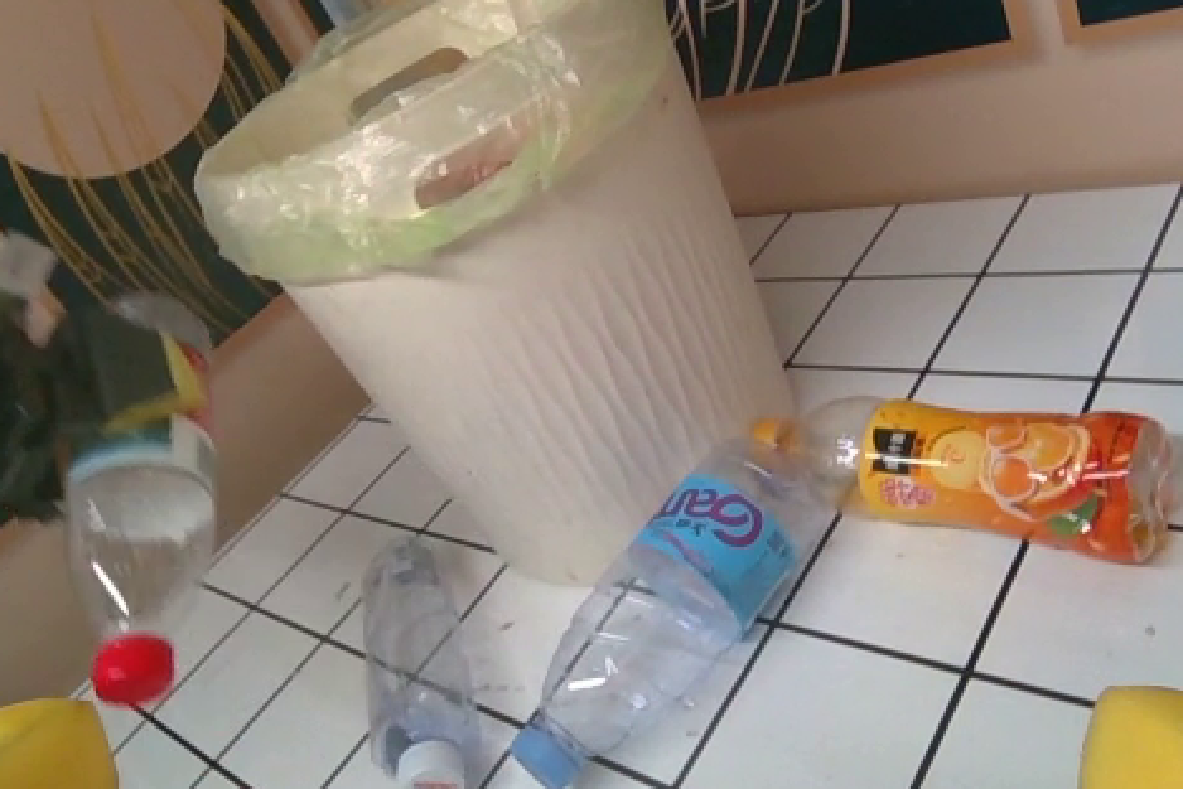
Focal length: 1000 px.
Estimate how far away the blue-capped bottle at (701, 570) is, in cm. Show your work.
True size ≈ 20.6 cm
Opposite edges: (520, 763), (802, 464)
Apparent size = √((802 - 520)² + (763 - 464)²) = 411 px
Depth = focal length · true size / apparent size = 1000 · 20.6 / 411 = 50.1 cm
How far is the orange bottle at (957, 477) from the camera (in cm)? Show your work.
True size ≈ 16.5 cm
Opposite edges: (811, 468), (1168, 490)
Apparent size = √((1168 - 811)² + (490 - 468)²) = 358 px
Depth = focal length · true size / apparent size = 1000 · 16.5 / 358 = 46.1 cm
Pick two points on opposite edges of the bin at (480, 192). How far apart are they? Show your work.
True size ≈ 22.4 cm
Opposite edges: (365, 389), (693, 108)
Apparent size = √((693 - 365)² + (389 - 108)²) = 432 px
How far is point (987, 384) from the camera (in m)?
0.573
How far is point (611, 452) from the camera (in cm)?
52.6
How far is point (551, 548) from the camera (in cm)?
57.7
